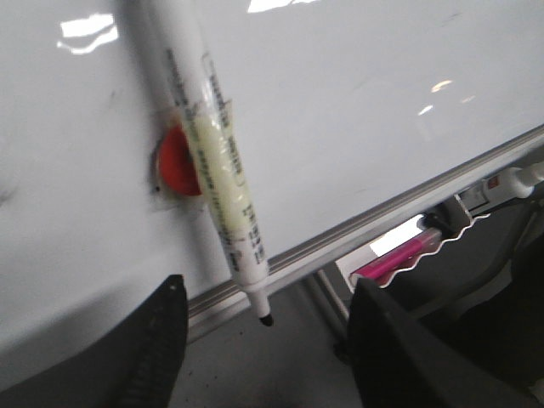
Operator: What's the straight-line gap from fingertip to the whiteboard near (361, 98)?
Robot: 122 mm.
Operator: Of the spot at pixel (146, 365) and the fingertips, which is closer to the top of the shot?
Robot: The fingertips.
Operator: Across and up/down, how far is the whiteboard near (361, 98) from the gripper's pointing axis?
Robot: Right 45 mm, up 41 mm.
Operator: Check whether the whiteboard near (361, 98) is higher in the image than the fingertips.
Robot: Yes.
